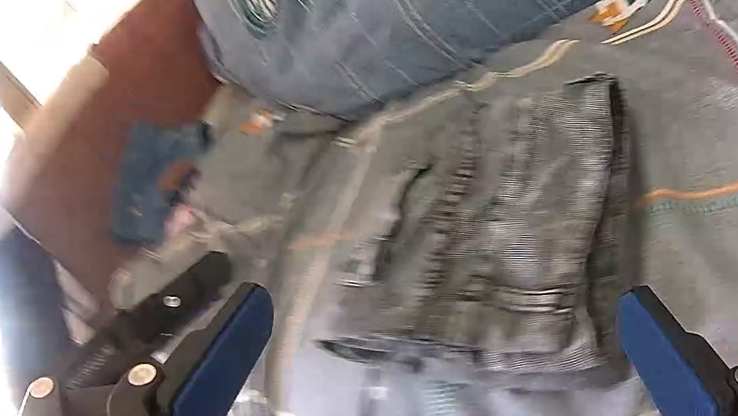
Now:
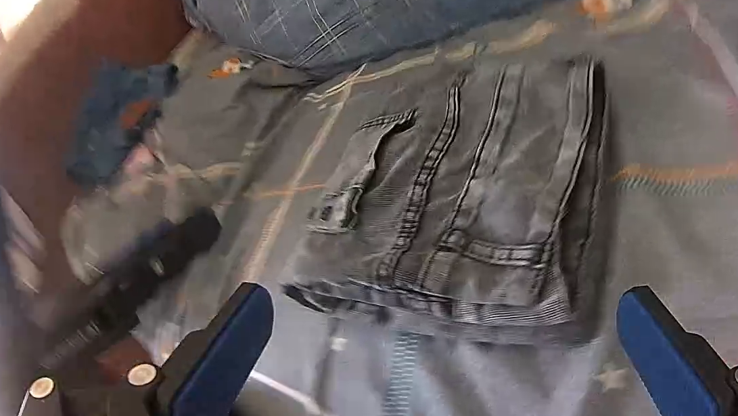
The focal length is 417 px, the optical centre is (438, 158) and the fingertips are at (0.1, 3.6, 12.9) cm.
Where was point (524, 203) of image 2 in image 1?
[547, 243]
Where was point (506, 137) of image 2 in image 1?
[525, 173]
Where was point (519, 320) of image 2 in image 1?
[548, 366]
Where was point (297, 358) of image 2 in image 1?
[340, 406]
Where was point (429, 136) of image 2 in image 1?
[447, 179]
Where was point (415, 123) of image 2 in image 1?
[434, 167]
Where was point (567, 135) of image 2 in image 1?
[586, 164]
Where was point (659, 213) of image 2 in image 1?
[691, 236]
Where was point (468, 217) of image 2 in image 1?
[490, 263]
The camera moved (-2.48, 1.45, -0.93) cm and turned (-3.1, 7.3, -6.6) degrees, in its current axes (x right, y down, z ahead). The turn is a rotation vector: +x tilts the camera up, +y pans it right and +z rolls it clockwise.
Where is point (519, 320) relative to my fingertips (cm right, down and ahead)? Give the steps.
In image 1: (548, 366)
Lens distortion: too large to triangulate
Estimated depth ≈ 21.8 cm
Right of the camera ≈ 4.6 cm
Down from the camera ≈ 9.0 cm
Offset = (right, down, depth) - fingertips = (4.6, 9.0, 21.8) - (0.1, 3.6, 12.9) = (4.5, 5.4, 8.9) cm
Would closing now pinch that exact spot? no
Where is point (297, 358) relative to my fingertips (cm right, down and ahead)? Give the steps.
In image 1: (340, 406)
Lens distortion: significant, but it mostly cancels in the depth
With the camera's turn undone = (340, 406) rotated by (3.1, -7.3, 6.6) degrees = (258, 370)
Parallax in x = 258 - 297 = -39 px
Pixels from centre = 258 - 438 = -180 px
Depth = (focal length * move right - pixels from centre * move ahead) / parallax = (417 * (-2.48) - (-180) * (-0.93)) / (-39) = (-1034.16 - 167.4) / (-39) = -1201.56 / (-39) = 30.8 cm
Right of the camera ≈ -11.8 cm
Down from the camera ≈ 16.8 cm
Offset = (right, down, depth) - fingertips = (-11.8, 16.8, 30.8) - (0.1, 3.6, 12.9) = (-11.9, 13.2, 17.9) cm
Would closing now pinch that exact spot? no
